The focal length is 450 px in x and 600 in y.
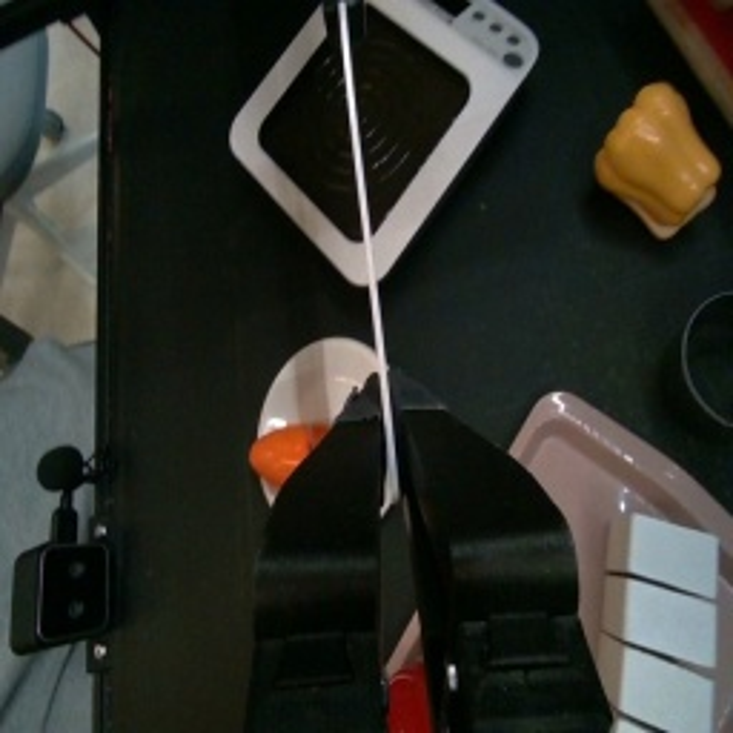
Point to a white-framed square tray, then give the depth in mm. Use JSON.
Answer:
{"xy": [390, 115], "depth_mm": 371}

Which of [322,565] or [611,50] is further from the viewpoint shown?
[611,50]

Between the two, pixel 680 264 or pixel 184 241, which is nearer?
pixel 680 264

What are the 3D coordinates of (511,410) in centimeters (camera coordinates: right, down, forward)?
(10.0, 2.2, 31.1)

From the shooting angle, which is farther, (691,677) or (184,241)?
(184,241)

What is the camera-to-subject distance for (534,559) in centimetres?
7.2

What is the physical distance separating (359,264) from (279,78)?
16.7 centimetres

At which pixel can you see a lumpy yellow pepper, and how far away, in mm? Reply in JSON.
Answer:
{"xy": [657, 158], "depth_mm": 282}

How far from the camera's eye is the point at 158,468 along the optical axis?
0.364m

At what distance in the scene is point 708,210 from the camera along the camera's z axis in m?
0.309

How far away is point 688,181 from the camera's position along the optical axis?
27.7 centimetres

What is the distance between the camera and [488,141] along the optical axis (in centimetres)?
36.4

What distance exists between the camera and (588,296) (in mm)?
316

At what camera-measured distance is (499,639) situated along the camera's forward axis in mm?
69

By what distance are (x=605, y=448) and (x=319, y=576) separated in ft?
0.873

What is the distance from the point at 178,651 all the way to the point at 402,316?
24.6cm

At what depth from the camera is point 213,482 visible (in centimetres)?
34.8

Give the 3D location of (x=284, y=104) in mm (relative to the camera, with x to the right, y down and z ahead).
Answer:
(-73, -178, 404)

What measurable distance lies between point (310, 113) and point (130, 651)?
355 mm
